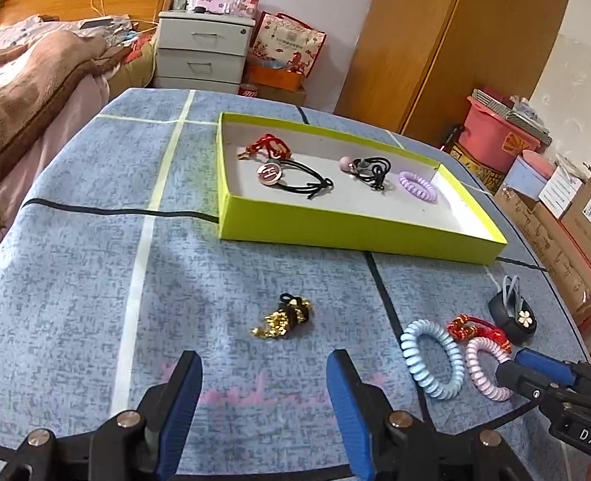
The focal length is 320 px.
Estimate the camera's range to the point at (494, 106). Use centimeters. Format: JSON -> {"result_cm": 91.5}
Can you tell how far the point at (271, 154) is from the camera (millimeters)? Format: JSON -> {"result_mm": 288}
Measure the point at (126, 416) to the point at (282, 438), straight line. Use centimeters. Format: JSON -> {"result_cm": 7.8}
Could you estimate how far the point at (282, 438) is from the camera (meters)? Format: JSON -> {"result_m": 0.119}
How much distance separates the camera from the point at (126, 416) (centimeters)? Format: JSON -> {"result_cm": 6.5}
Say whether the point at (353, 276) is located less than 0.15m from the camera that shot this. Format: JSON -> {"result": false}
